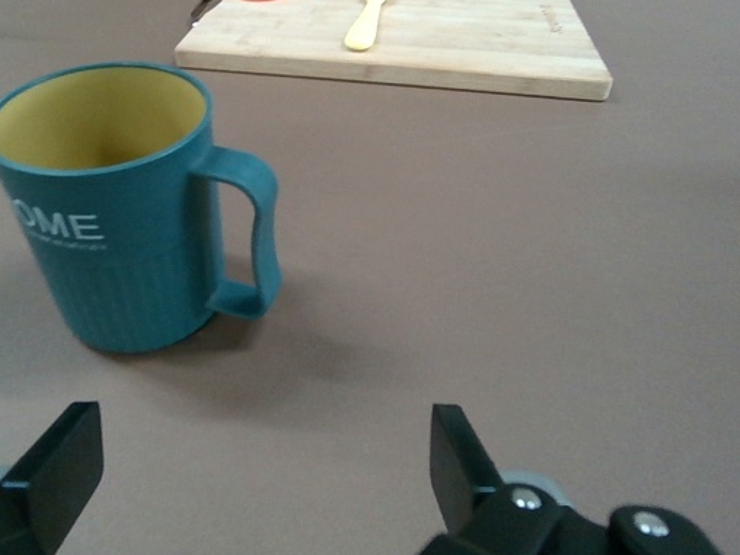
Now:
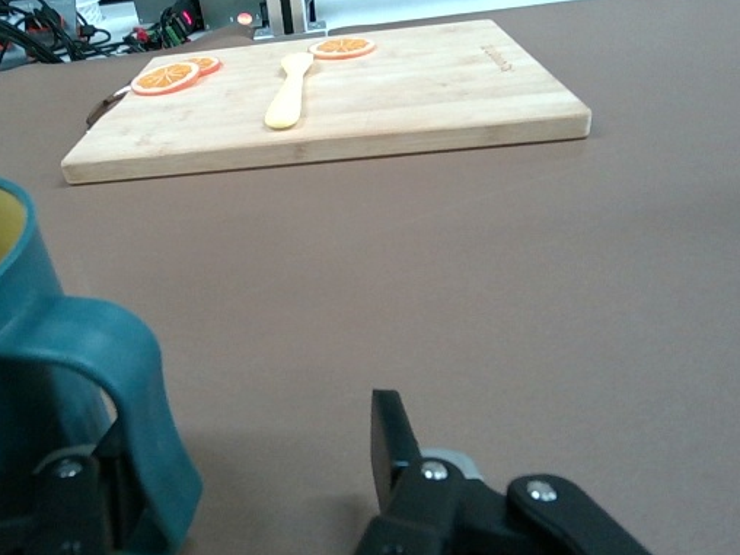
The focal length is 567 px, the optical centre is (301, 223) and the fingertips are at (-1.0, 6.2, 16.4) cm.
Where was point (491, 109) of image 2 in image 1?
[532, 64]
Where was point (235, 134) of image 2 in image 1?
[318, 48]
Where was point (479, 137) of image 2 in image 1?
[516, 86]
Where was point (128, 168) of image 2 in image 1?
[229, 61]
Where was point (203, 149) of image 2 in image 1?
[291, 56]
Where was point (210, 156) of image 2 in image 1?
[296, 63]
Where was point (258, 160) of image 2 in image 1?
[334, 73]
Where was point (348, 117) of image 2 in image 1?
[413, 50]
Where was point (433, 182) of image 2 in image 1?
[470, 116]
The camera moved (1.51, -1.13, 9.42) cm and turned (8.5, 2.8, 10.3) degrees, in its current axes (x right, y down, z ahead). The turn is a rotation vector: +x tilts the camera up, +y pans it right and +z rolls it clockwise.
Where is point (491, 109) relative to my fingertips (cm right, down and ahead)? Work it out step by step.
Same point in image 1: (532, 64)
Lens distortion: small
Corrected for the turn = (532, 64) rotated by (-8.5, -2.8, -10.3) degrees = (470, 119)
Shift in x = 470 - 491 = -21 px
Pixels from centre = 470 - 301 = 169 px
Depth = (focal length × move right - pixels from centre × move ahead) / shift = (567 × 1.51 - 169 × 9.42) / (-21) = (856.17 - 1591.98) / (-21) = -735.81 / (-21) = 35.0 cm
Right of the camera = (x - centre x) × depth / focal length = (491 - 301) × 35.0 / 567 = 11.7 cm
Down from the camera = (y - centre y) × depth / focal length = (109 - 223) × 35.0 / 567 = -7.0 cm
Offset = (right, down, depth) - fingertips = (11.7, -7.0, 35.0) - (-1.0, 6.2, 16.4) = (12.7, -13.2, 18.6) cm
Would closing now pinch that exact spot? no
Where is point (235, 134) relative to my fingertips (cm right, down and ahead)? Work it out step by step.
Same point in image 1: (318, 48)
Lens distortion: small
Corrected for the turn = (318, 48) rotated by (-8.5, -2.8, -10.3) degrees = (267, 138)
Shift in x = 267 - 235 = 32 px
Pixels from centre = 267 - 301 = -34 px
Depth = (focal length × move right - pixels from centre × move ahead) / shift = (567 × 1.51 - (-34) × 9.42) / 32 = (856.17 - (-320.28)) / 32 = 1176.45 / 32 = 36.8 cm
Right of the camera = (x - centre x) × depth / focal length = (235 - 301) × 36.8 / 567 = -4.3 cm
Down from the camera = (y - centre y) × depth / focal length = (134 - 223) × 36.8 / 567 = -5.8 cm
Offset = (right, down, depth) - fingertips = (-4.3, -5.8, 36.8) - (-1.0, 6.2, 16.4) = (-3.3, -12.0, 20.4) cm
Would closing now pinch that exact spot? no
